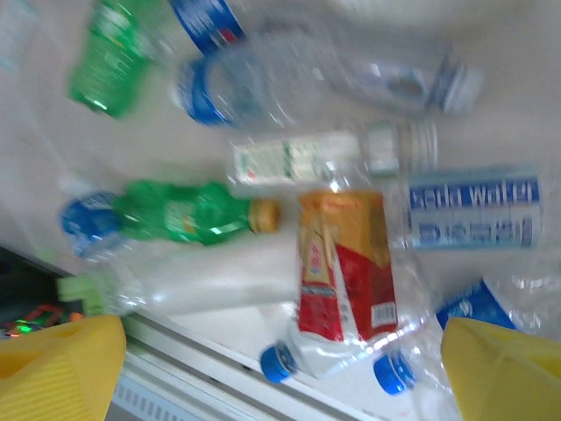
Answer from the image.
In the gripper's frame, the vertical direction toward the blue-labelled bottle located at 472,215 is down.
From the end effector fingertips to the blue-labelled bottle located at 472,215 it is 187mm.
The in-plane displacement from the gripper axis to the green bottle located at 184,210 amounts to 85mm to the left and 62mm down.
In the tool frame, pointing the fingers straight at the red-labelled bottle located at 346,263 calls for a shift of 38mm to the right and 47mm down.
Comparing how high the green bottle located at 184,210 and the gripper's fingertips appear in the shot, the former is higher.
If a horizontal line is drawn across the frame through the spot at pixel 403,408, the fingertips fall above it.
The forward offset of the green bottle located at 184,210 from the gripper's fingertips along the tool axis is 196mm.
